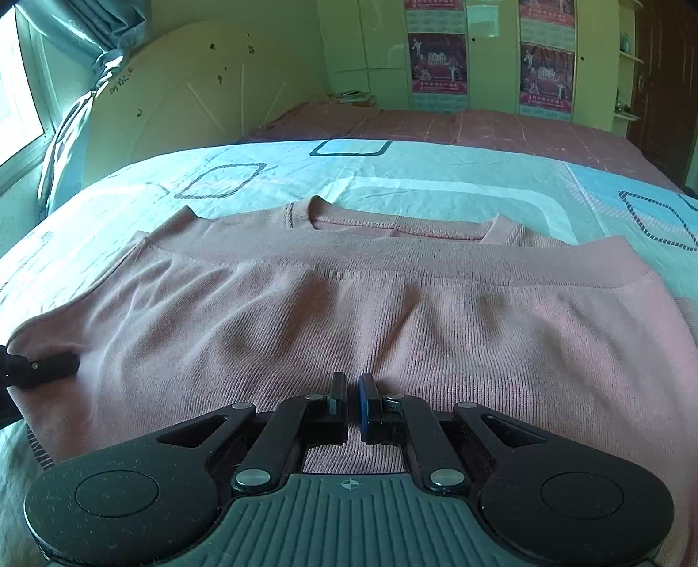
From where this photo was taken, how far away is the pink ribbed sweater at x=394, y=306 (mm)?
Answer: 191mm
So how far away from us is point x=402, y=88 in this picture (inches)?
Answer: 80.0in
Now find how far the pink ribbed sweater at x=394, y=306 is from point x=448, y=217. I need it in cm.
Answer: 13.2cm
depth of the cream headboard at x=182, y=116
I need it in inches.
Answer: 40.3in
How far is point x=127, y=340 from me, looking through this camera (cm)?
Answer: 19.1cm
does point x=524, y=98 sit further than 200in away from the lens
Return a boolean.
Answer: false
